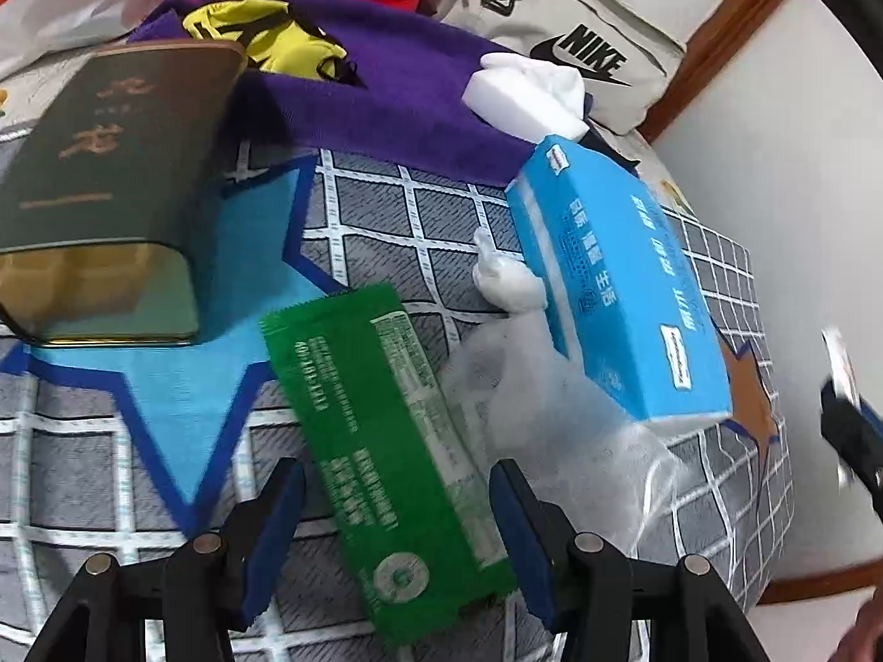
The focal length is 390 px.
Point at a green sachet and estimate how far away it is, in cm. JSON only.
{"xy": [423, 543], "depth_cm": 11.7}
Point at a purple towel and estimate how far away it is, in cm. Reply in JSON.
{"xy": [409, 116], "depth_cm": 16.8}
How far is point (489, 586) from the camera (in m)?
0.115
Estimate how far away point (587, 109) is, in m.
0.270
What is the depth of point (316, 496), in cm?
12.2
